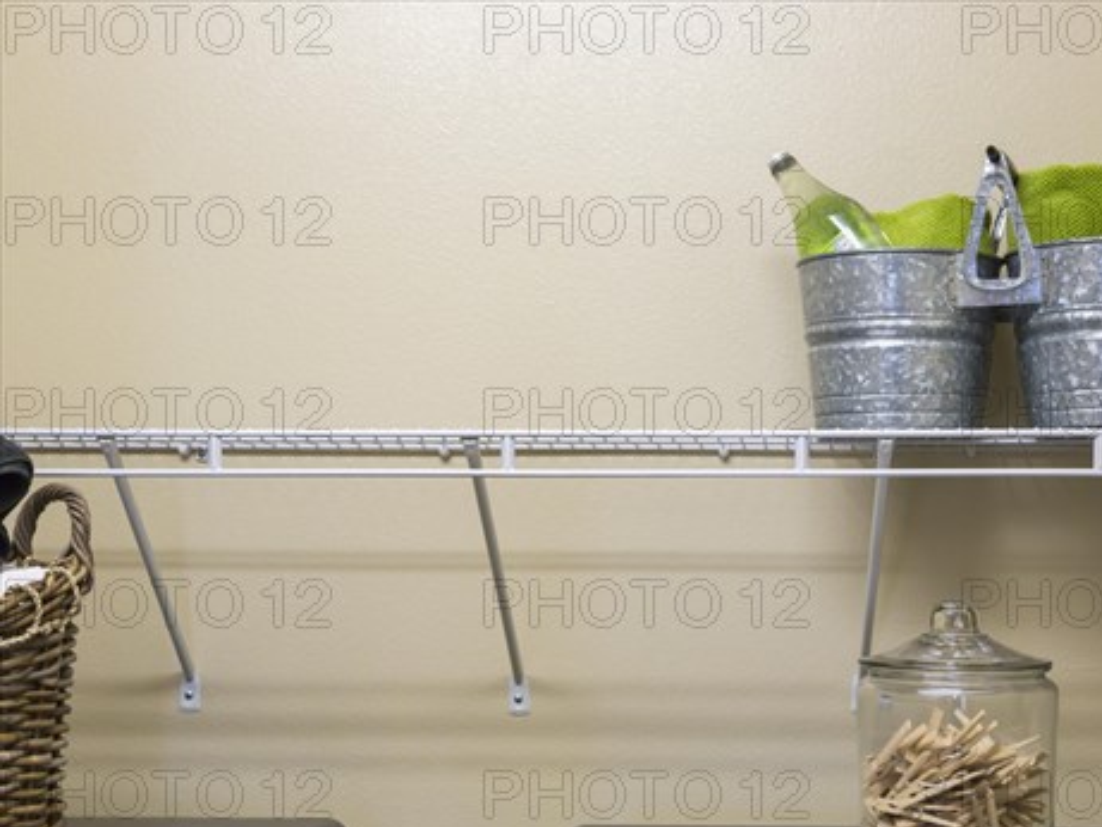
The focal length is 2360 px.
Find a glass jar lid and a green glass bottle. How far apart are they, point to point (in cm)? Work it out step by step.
Glass jar lid: at (957, 648), depth ≈ 218.1 cm
Green glass bottle: at (823, 213), depth ≈ 231.7 cm
Offset in the image plane ≈ 43.3 cm
Depth offset = 231.7 - 218.1 = 13.6 cm
Straight-line distance = √(offset in the image plane² + depth offset²) = √(43.3² + 13.6²) = 45.4 cm
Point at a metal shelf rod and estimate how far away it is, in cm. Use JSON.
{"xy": [677, 476], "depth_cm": 244.3}
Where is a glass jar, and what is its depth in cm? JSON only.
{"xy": [957, 758], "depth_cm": 211.9}
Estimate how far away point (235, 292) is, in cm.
255.6
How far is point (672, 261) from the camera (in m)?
2.539
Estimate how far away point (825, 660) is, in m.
2.532
